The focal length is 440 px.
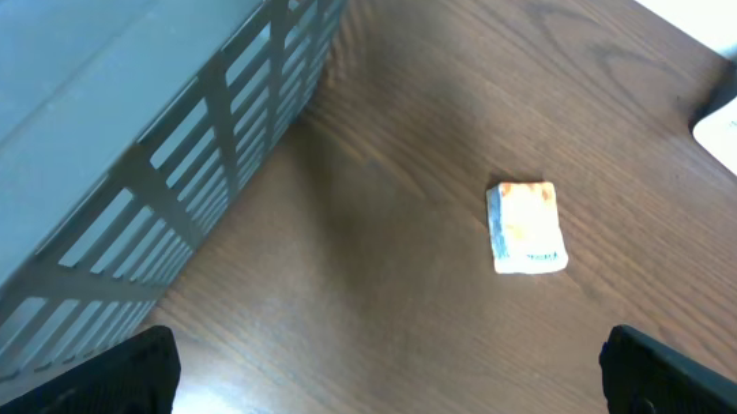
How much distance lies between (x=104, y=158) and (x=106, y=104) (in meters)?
0.015

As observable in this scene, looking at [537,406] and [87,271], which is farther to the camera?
[537,406]

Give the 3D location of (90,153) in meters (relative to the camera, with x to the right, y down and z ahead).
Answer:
(-0.071, -0.014, 0.116)

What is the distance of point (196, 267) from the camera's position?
33.3 centimetres

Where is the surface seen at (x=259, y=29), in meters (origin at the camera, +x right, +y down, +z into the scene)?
(-0.037, -0.061, 0.151)

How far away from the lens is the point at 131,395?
8.3 centimetres

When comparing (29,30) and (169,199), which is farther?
(29,30)

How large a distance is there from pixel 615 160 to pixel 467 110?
0.521 feet

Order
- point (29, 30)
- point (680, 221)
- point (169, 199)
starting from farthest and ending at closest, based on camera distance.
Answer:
1. point (680, 221)
2. point (29, 30)
3. point (169, 199)

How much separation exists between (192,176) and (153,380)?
11.6cm

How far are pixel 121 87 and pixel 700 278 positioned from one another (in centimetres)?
49.6

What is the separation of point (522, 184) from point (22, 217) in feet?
1.106

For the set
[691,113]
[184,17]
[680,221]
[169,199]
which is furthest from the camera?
[691,113]

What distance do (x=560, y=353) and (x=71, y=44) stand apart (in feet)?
1.513

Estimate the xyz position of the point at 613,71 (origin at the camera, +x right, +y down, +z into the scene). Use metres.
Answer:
(0.262, -0.145, 0.456)

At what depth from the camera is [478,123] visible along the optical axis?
409 mm

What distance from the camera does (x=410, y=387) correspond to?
0.340 m

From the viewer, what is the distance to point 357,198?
36.9 cm

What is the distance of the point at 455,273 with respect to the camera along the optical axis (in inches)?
14.53

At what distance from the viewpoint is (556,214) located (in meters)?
0.369

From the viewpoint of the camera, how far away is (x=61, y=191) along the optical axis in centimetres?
11.3

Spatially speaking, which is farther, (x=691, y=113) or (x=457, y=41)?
(x=691, y=113)

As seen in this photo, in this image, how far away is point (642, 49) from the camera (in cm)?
47.2
